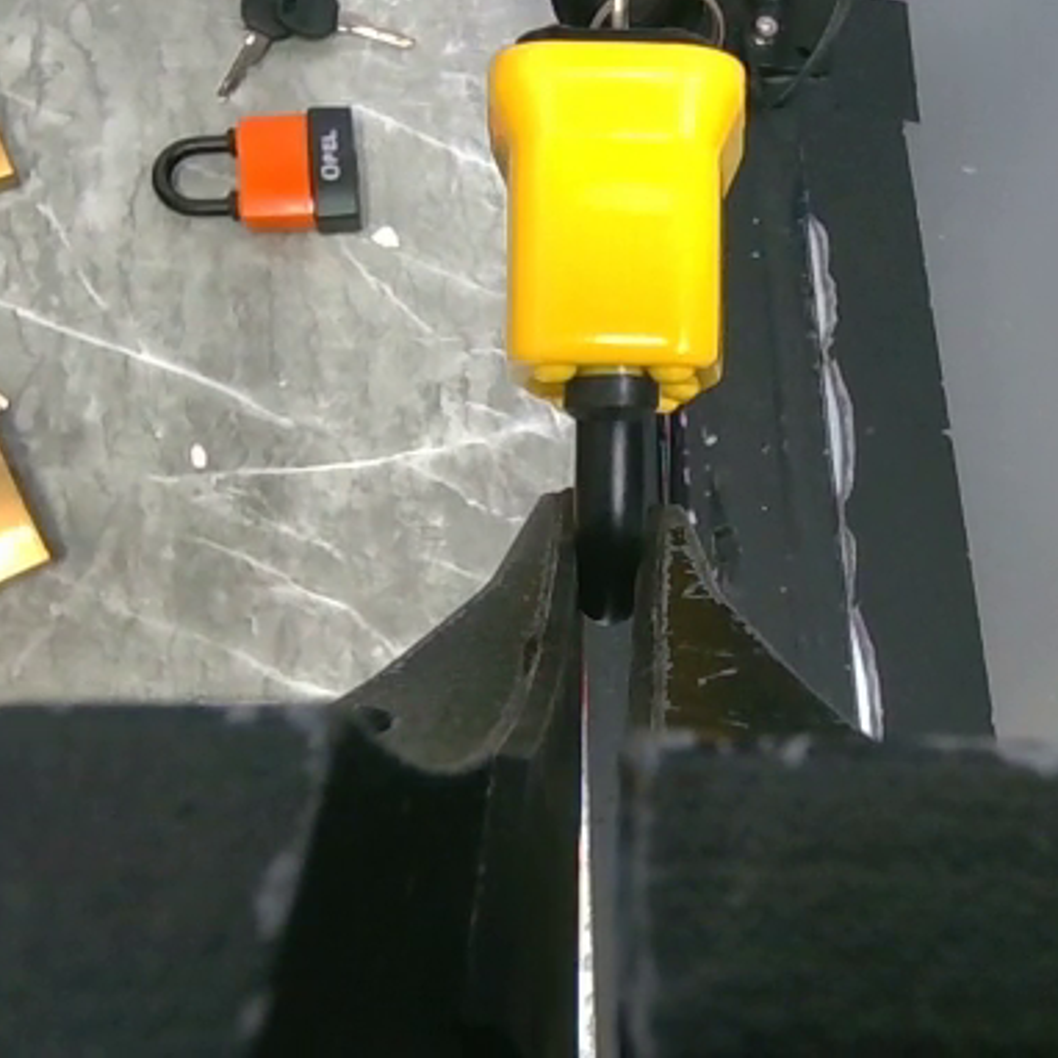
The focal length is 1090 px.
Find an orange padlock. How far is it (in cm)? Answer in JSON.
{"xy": [300, 156], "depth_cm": 39.2}
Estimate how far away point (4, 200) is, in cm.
38.1
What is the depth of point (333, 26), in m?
0.428
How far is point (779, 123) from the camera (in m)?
0.473
